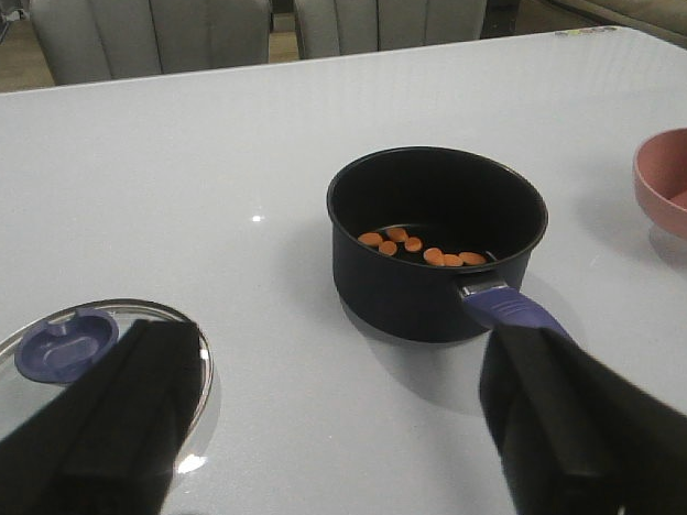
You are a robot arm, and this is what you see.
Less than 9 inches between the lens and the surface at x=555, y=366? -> Yes.
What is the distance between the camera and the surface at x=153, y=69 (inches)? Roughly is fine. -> 48 inches.
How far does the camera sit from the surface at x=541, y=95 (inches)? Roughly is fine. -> 31 inches.
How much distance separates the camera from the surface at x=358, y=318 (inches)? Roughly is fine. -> 17 inches.
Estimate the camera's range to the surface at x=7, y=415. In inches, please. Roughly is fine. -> 15 inches.
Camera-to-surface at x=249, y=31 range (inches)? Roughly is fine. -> 46 inches.
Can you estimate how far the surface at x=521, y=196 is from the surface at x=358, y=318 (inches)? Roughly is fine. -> 6 inches.
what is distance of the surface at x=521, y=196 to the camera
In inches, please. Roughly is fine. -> 17 inches.
